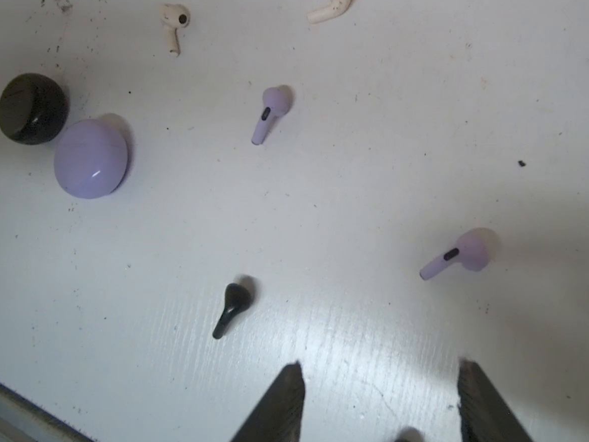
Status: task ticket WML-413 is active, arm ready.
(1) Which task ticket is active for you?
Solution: WML-413
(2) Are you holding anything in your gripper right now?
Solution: No, the fingers are open
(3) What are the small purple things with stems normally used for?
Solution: Listening to audio
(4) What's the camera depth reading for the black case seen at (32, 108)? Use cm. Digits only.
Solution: 28.8
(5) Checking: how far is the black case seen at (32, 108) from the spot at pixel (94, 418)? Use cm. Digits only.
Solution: 20.3
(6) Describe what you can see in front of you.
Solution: Several earbuds in purple, black and white are scattered across a white surface with dark specks and scuffs. A rounded black case and a rounded purple case sit side by side at the left. Two dark gripper fingers show at the bottom edge.
